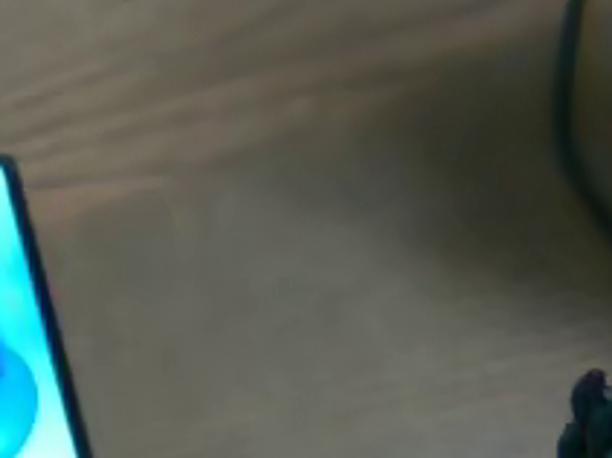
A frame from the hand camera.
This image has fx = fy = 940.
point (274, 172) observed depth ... 0.36 metres
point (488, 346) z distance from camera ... 0.32 metres
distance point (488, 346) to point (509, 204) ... 0.05 metres
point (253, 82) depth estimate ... 0.37 metres
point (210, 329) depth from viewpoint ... 0.35 metres
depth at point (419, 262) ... 0.33 metres
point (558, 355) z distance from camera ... 0.31 metres
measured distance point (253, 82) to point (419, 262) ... 0.10 metres
